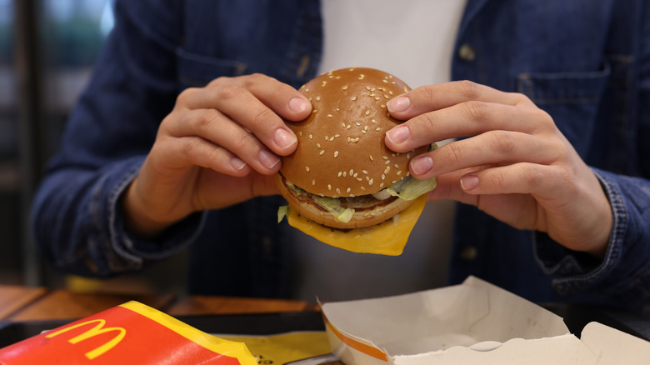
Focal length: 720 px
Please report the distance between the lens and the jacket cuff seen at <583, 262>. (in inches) 18.2 in.
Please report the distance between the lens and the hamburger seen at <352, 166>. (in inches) 15.8 in.
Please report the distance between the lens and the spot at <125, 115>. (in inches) 23.0 in.
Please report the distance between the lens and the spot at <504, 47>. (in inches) 21.2 in.
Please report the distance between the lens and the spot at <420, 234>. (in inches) 22.5 in.
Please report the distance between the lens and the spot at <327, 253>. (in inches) 22.9 in.
